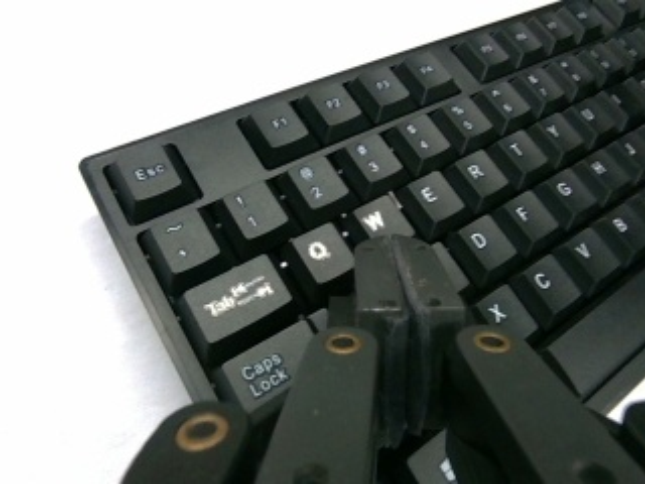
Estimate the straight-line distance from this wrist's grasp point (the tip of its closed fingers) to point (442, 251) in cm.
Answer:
1.6

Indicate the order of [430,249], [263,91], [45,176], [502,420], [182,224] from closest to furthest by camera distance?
1. [502,420]
2. [430,249]
3. [182,224]
4. [45,176]
5. [263,91]

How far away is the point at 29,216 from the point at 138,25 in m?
0.085

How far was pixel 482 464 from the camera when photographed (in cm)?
6.1

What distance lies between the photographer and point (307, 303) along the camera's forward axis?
0.364ft

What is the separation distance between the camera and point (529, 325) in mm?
112

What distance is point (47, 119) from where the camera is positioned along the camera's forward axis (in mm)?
144

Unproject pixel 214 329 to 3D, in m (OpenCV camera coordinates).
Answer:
(-0.024, 0.020, 0.101)

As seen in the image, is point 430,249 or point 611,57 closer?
point 430,249

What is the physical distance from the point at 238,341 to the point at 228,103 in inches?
3.57

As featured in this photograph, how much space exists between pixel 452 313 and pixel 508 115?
9.7 centimetres

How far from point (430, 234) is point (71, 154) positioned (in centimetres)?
11.2

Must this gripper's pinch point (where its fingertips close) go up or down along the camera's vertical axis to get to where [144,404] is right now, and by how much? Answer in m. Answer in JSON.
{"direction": "down", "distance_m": 0.033}

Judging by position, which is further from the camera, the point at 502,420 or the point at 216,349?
the point at 216,349

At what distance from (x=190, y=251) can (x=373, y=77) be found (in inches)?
3.16

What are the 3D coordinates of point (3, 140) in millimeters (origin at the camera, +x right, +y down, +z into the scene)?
(-96, -31, 139)

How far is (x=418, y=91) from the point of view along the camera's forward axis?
0.471 ft

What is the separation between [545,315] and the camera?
0.378 feet

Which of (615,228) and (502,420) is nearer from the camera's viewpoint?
(502,420)

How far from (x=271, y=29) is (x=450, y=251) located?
11.9 cm

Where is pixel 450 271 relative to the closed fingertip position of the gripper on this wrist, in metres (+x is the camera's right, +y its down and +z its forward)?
(0.016, 0.000, 0.003)

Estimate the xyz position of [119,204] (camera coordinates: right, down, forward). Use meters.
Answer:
(-0.052, -0.010, 0.116)

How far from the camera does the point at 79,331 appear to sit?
117 millimetres

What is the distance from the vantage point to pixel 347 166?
0.418ft

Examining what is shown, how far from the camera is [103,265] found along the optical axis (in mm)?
126

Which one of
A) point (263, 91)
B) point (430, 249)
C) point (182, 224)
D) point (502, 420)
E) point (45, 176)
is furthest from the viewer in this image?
point (263, 91)

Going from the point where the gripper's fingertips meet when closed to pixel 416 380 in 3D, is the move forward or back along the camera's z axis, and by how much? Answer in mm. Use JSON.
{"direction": "back", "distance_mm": 36}
